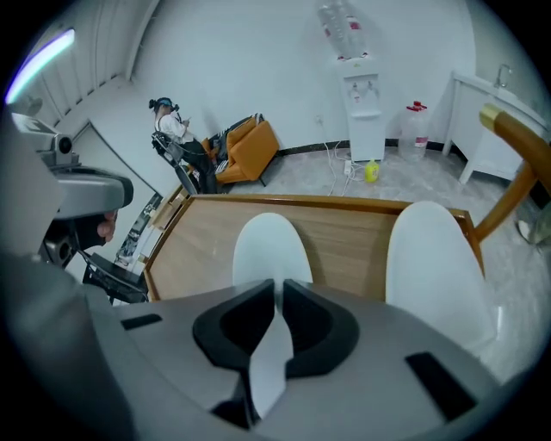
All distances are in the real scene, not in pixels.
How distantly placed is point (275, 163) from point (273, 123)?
1.636 feet

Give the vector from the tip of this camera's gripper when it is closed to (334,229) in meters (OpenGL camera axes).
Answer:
(0.077, 0.036, -0.051)

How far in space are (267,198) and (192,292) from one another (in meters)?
0.220

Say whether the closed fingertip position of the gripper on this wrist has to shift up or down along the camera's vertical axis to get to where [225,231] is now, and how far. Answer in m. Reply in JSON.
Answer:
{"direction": "up", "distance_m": 0.024}

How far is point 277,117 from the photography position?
4.071ft

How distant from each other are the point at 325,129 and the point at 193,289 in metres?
1.571

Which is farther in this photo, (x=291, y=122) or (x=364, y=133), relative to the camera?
(x=291, y=122)

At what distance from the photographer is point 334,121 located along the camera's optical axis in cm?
106.5

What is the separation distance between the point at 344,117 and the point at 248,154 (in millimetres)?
1015

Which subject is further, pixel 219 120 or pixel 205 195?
pixel 219 120

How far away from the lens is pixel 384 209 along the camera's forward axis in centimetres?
13.4

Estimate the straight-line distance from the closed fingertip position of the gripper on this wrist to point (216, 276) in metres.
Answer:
0.134

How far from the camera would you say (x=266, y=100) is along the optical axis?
1098 millimetres

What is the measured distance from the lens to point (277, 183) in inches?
54.04

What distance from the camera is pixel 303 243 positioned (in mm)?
165

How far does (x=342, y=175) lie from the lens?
1.057 metres

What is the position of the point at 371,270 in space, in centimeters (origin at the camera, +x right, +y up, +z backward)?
(9.7, -5.8, -11.4)

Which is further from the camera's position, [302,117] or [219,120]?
[219,120]

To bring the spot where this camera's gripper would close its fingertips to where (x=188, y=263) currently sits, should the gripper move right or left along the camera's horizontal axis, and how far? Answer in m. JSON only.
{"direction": "left", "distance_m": 0.183}

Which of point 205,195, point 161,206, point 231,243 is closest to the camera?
point 231,243

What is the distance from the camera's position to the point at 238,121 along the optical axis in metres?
1.418

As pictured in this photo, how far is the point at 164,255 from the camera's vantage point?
284 millimetres

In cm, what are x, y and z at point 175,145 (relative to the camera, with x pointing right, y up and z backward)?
(-107.0, 71.8, -101.0)

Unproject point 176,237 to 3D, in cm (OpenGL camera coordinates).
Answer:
(-29.4, -6.0, -30.6)

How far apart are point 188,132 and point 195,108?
810 mm

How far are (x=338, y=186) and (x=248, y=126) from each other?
109.0 centimetres

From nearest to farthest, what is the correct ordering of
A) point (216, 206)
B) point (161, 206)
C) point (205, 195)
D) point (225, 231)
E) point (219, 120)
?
point (225, 231) → point (216, 206) → point (205, 195) → point (219, 120) → point (161, 206)
